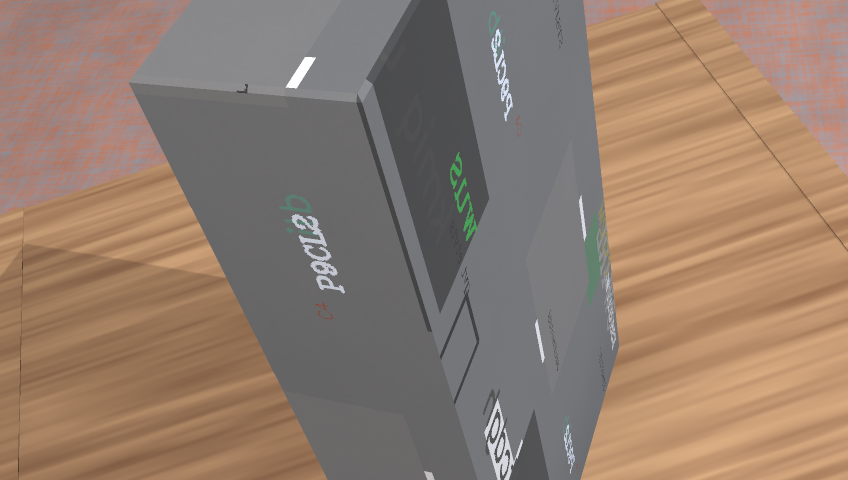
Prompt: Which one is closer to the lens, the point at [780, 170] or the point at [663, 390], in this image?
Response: The point at [663, 390]

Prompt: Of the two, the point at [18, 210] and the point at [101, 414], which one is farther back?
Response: The point at [18, 210]

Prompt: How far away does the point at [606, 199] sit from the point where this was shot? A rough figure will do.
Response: Approximately 359 millimeters

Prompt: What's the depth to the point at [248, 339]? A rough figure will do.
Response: Approximately 347 millimeters

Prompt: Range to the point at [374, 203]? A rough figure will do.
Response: Approximately 150 millimeters

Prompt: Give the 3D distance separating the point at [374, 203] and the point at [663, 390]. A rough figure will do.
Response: Approximately 178 millimeters

